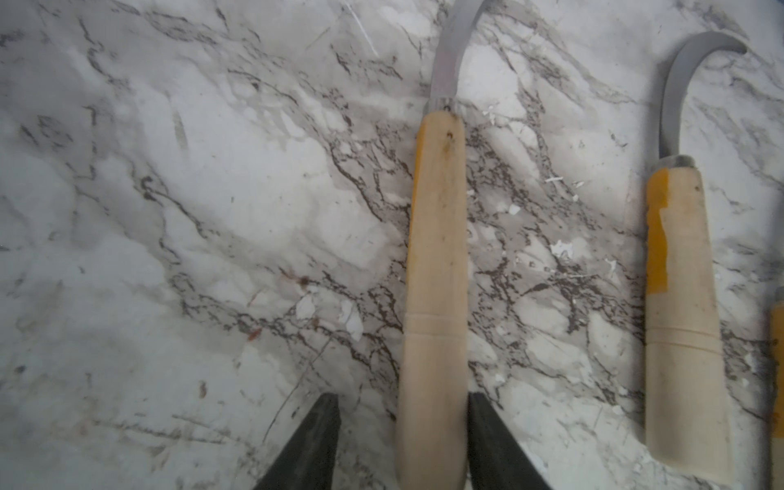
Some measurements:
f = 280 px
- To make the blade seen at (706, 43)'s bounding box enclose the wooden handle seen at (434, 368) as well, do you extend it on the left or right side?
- Left
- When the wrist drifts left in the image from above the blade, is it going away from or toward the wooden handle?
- Toward
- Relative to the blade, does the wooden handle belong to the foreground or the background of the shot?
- The foreground
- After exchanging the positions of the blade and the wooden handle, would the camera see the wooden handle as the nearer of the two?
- No
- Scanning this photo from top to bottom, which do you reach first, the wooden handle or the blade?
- The blade
